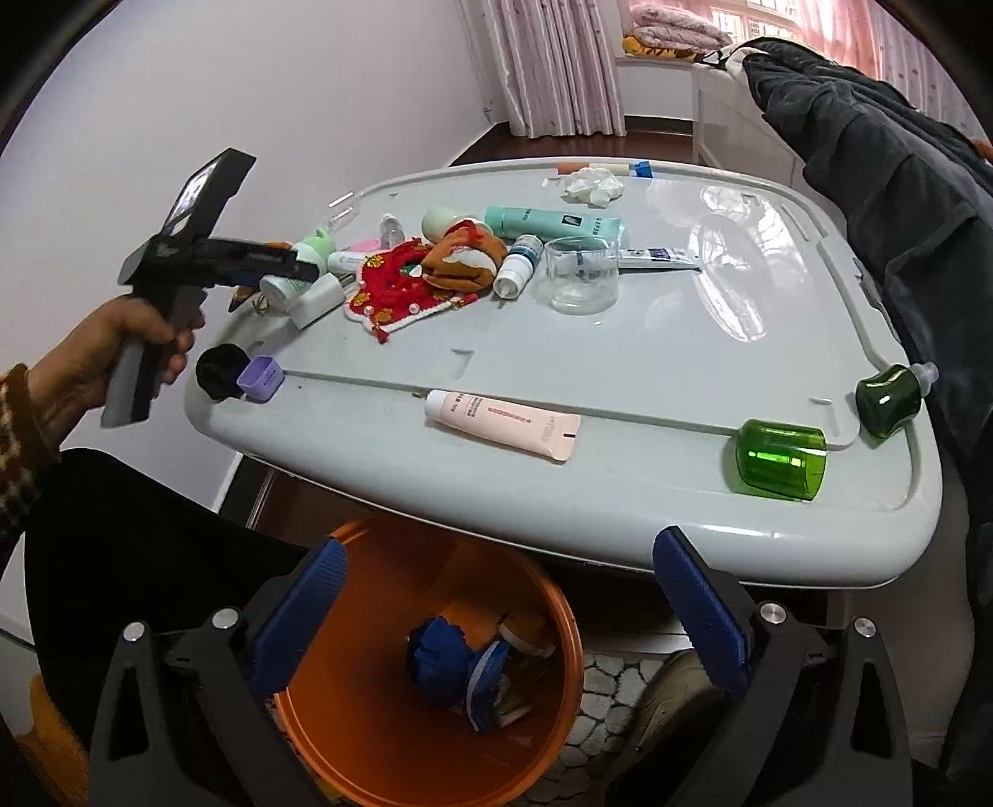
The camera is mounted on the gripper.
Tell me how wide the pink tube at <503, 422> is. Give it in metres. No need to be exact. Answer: I'd say 0.02 metres.
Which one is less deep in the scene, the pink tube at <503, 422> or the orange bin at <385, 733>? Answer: That's the pink tube.
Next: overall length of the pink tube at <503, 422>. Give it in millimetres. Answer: That's around 80 millimetres.
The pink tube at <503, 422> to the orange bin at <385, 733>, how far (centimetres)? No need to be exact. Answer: roughly 33 centimetres
